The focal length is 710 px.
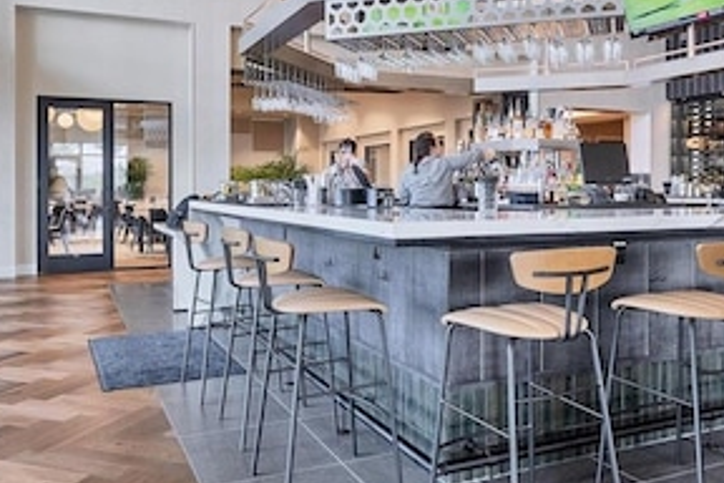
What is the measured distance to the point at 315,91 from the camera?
644 cm

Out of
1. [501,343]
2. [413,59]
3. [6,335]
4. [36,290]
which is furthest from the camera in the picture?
[36,290]

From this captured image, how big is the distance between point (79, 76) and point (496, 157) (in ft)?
19.1

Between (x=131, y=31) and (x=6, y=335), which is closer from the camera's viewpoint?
(x=6, y=335)

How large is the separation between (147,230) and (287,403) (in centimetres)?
662

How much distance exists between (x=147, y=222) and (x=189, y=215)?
377 cm

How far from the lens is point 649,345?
3229 millimetres

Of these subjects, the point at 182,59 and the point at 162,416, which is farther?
the point at 182,59

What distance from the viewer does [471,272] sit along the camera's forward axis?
2.81 metres

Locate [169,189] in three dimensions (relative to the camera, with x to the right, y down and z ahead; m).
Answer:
(-2.64, -0.74, 9.76)

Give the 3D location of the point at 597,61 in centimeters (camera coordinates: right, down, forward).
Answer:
(190, -147, 563)

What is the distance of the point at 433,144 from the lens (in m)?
4.76

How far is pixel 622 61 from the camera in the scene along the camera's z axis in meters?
5.80

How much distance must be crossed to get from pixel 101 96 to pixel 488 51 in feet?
21.6

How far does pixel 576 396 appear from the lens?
3.15m

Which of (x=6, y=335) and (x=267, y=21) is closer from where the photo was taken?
(x=267, y=21)

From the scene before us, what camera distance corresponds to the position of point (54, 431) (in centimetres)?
342

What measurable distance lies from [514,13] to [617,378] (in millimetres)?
1731

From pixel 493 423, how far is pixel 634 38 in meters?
3.17

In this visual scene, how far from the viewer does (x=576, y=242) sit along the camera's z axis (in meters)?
2.89

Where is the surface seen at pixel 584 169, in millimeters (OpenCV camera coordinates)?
(2120, -703, 6733)

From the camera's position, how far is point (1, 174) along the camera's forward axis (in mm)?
8694

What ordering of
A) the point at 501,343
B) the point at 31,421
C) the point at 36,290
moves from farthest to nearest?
the point at 36,290
the point at 31,421
the point at 501,343
